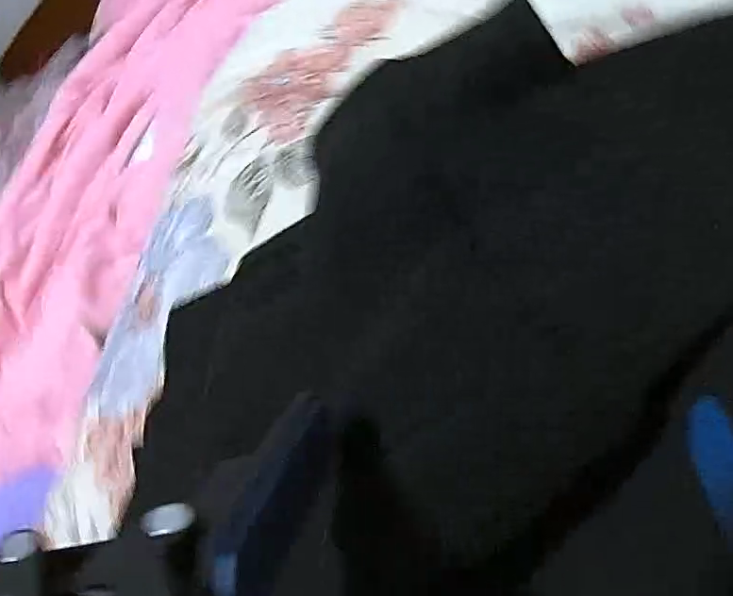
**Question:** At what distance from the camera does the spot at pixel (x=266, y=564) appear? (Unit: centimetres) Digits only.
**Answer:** 8.7

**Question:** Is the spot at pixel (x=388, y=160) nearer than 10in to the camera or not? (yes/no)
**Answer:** Yes

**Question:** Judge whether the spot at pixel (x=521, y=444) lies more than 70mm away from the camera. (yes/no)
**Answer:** Yes

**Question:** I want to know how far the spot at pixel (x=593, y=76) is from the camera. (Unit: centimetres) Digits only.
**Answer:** 17.2

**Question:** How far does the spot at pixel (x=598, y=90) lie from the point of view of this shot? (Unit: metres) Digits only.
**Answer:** 0.168

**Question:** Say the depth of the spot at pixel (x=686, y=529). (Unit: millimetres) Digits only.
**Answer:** 114

